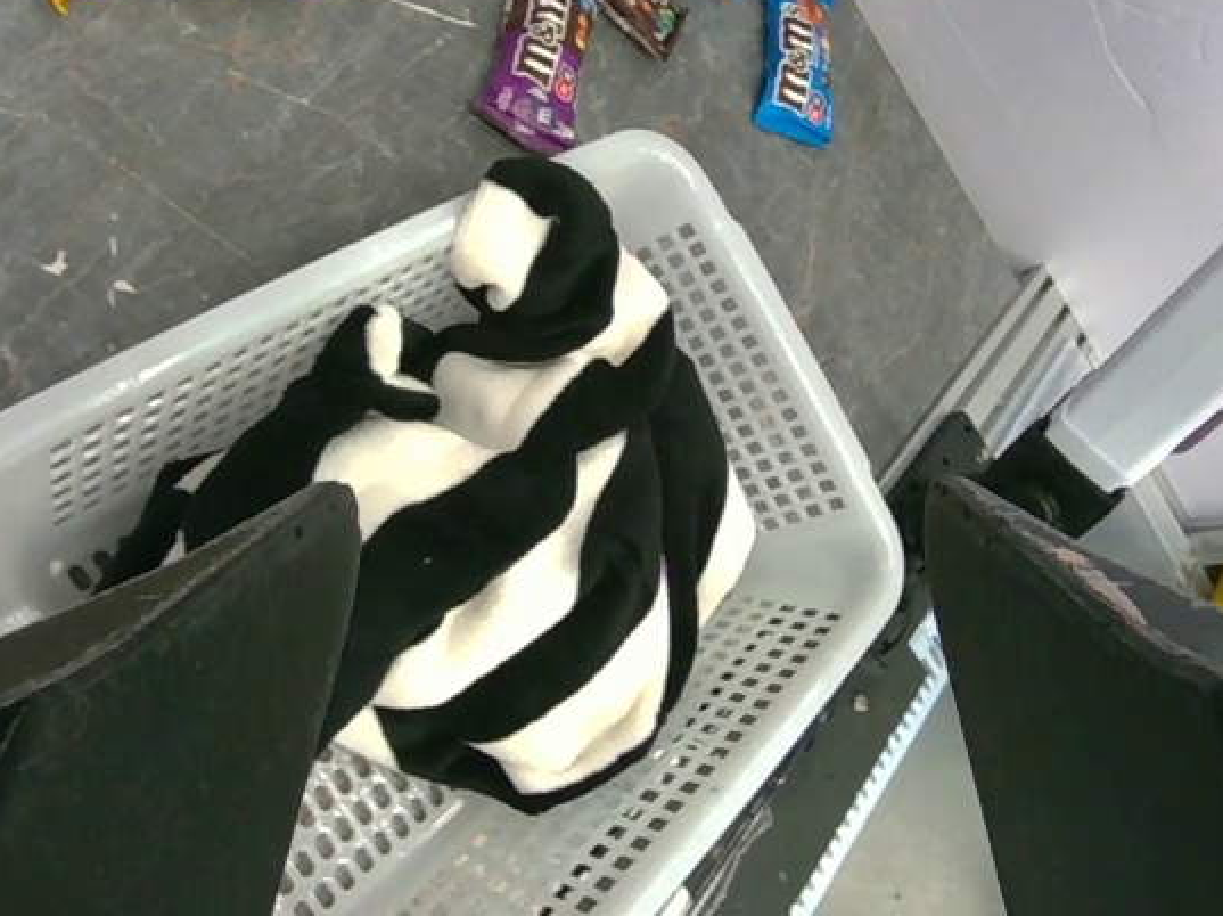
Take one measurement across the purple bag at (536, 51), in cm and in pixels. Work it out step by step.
Actual size ≈ 4.7 cm
Edges: (498, 41), (582, 64)
Size in pixels = √((582 − 498)² + (64 − 41)²) = 87 px
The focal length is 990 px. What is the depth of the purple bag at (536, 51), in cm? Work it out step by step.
Depth = focal length × actual size ÷ size in pixels = 990 × 4.7 ÷ 87 = 53.5 cm
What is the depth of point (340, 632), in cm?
14.2
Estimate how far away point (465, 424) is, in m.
0.397
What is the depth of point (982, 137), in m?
0.799
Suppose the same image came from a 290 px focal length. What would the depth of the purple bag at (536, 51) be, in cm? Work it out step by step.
Depth = focal length × actual size ÷ size in pixels = 290 × 4.7 ÷ 87 = 15.7 cm
